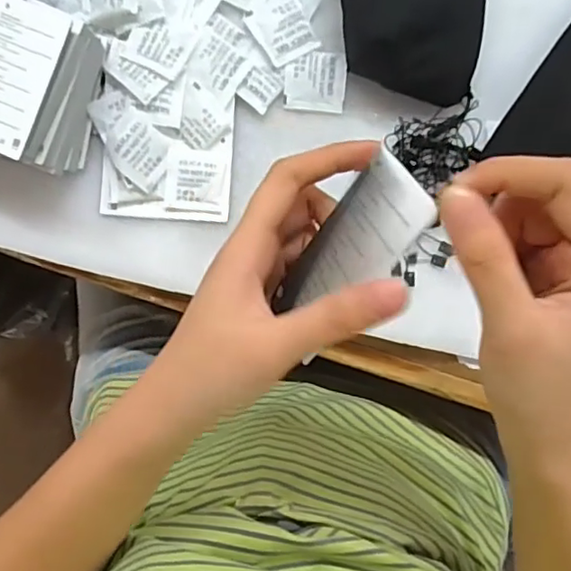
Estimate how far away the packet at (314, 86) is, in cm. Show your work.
Endpoints: (315, 50), (315, 113)
Real span: about 4.3 cm
Span in pixels = 113 - 50 = 63 px
Focal length: about 570 px
Distance = focal length * real span / span in pixels = 570 * 4.3 / 63 = 38.9 cm
